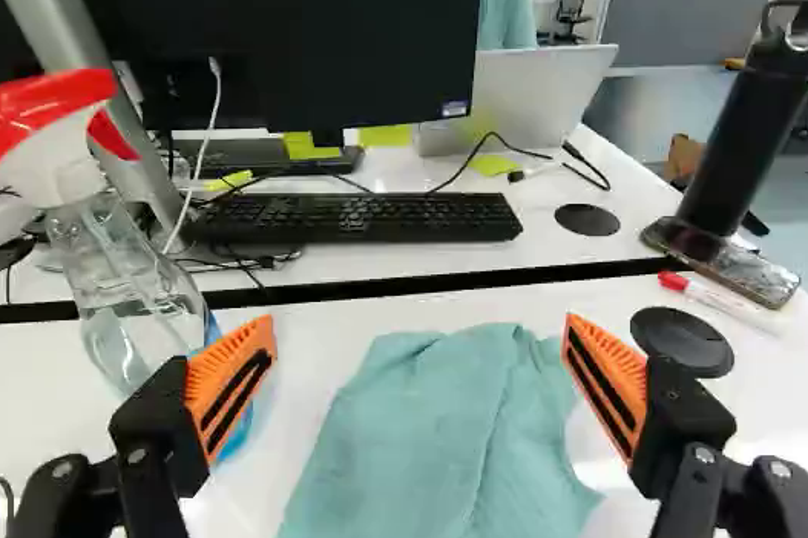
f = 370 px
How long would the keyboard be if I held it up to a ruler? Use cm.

43.0 cm

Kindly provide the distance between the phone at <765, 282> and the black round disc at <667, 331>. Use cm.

15.7 cm

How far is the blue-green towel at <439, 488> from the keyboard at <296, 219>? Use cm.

35.6 cm

